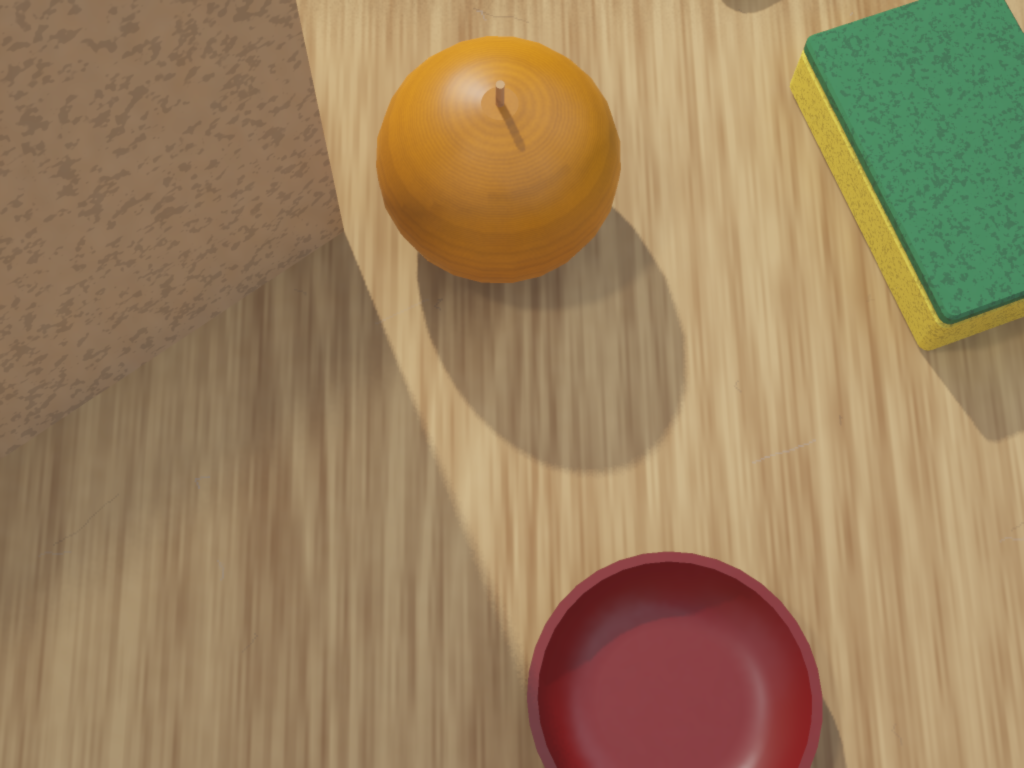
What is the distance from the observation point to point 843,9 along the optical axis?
502mm

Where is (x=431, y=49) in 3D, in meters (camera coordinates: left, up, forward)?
(0.027, 0.114, 0.494)

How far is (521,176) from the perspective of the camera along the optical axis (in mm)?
408

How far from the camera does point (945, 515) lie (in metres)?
0.443

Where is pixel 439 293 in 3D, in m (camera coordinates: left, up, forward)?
(0.023, 0.029, 0.464)

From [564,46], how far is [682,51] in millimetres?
40

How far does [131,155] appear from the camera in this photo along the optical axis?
35.7cm

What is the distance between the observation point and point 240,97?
367 mm

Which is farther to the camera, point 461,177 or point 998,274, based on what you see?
point 998,274

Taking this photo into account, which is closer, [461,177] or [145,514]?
[461,177]

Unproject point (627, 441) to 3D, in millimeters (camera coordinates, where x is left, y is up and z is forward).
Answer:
(-36, -18, 449)

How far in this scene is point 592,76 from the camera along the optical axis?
0.491 m

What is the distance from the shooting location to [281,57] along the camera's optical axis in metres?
0.365

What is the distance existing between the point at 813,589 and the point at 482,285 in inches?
5.50

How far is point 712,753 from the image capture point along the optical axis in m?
0.415

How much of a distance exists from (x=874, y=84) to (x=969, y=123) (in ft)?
0.104

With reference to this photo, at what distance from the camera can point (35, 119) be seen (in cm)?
32.1

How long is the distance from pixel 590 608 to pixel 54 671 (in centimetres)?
15.7

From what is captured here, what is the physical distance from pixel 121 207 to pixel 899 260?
234mm

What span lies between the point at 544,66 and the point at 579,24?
0.086 meters
